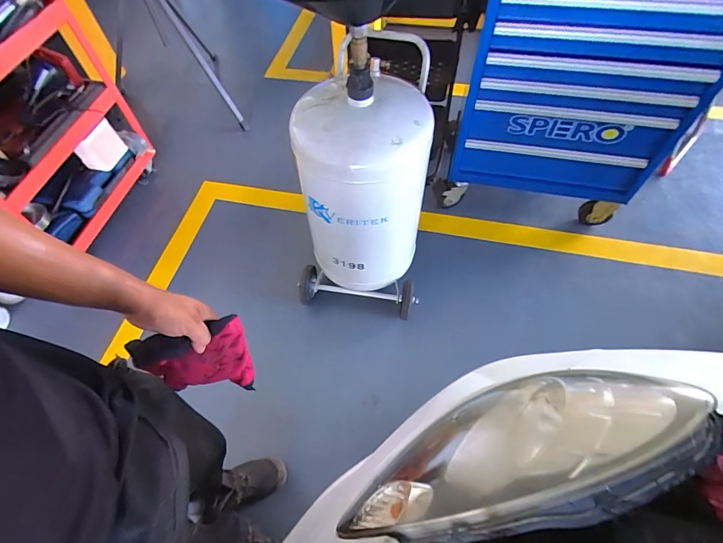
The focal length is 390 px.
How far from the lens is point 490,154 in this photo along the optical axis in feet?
4.626

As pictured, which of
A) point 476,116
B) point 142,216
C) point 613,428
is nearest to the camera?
point 613,428

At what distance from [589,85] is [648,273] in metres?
0.734

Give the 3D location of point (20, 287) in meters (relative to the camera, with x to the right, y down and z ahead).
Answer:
(-0.371, 0.018, 0.407)

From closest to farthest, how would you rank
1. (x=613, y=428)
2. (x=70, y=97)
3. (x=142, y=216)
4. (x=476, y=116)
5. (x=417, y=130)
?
(x=613, y=428) < (x=417, y=130) < (x=476, y=116) < (x=70, y=97) < (x=142, y=216)

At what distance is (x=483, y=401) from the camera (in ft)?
1.979

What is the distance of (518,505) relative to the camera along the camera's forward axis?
0.460 metres

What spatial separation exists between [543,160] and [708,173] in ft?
2.777

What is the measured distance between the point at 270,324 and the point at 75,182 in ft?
3.317

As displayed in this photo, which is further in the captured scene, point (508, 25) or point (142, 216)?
point (142, 216)

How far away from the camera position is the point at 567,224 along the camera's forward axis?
159.5cm

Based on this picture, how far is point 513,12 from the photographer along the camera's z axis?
1020mm

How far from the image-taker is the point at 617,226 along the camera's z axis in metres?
1.537

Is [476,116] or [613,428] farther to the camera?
[476,116]

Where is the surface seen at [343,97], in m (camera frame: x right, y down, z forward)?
(-0.045, -0.416, 0.957)

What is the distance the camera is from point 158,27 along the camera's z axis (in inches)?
75.43

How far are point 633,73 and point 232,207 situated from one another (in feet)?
4.945

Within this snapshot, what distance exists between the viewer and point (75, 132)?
148.1 centimetres

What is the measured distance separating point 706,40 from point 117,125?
2011 millimetres

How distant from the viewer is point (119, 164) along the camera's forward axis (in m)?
1.729

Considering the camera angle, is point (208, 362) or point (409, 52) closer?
point (208, 362)

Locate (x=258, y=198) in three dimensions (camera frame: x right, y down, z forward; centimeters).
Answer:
(-47.1, -32.8, 176.9)

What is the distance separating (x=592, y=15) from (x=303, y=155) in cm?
77.9
